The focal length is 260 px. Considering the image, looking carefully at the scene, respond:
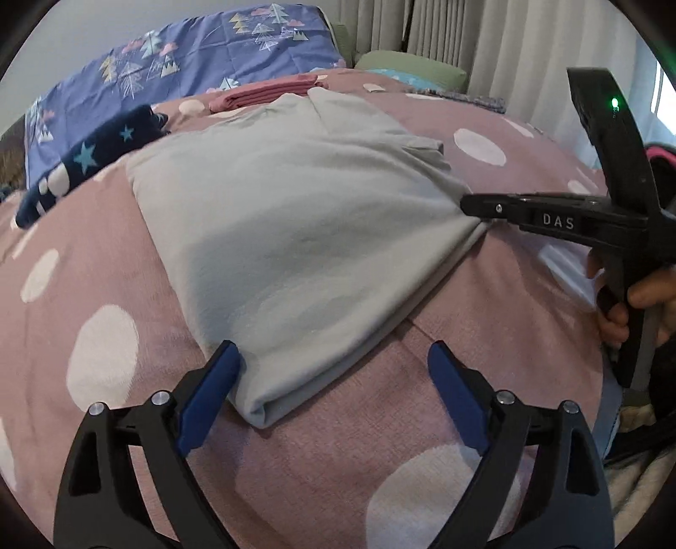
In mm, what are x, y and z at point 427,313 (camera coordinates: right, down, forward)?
(47, 19, 127)

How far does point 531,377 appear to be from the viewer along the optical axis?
98 mm

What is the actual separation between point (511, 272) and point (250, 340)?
0.160 metres

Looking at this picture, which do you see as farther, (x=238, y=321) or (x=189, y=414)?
(x=238, y=321)

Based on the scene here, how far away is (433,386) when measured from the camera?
0.103 metres

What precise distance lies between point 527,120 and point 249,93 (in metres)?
1.066

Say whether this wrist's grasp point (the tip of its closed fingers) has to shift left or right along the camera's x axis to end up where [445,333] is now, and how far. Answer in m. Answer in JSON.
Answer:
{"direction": "right", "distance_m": 0.054}

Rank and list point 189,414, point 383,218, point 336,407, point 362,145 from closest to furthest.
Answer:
point 189,414
point 336,407
point 383,218
point 362,145

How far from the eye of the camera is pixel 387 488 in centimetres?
7.5

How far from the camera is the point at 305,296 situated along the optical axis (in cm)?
12.4

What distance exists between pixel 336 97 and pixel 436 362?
0.832ft

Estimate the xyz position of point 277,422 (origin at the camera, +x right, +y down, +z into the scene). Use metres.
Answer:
(-0.024, 0.060, 0.092)

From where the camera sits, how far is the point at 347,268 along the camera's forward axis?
13.6 centimetres

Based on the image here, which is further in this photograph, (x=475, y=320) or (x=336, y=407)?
(x=475, y=320)

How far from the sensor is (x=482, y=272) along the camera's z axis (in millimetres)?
144

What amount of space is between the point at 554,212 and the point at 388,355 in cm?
11.7

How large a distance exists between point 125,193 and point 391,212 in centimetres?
25.4

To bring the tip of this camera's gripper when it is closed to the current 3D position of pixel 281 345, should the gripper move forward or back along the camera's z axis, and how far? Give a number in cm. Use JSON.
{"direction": "back", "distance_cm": 2.1}

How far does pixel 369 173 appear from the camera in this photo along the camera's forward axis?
0.177 meters

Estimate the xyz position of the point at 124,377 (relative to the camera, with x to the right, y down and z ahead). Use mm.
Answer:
(-107, 52, 93)

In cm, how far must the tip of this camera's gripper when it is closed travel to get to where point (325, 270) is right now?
3.8

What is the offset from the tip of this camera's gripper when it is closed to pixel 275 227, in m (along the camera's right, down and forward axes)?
(-0.033, -0.061, 0.008)

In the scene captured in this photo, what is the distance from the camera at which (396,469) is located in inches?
3.14

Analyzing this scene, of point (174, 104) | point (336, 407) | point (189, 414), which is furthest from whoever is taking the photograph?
point (174, 104)

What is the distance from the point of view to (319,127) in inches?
8.71
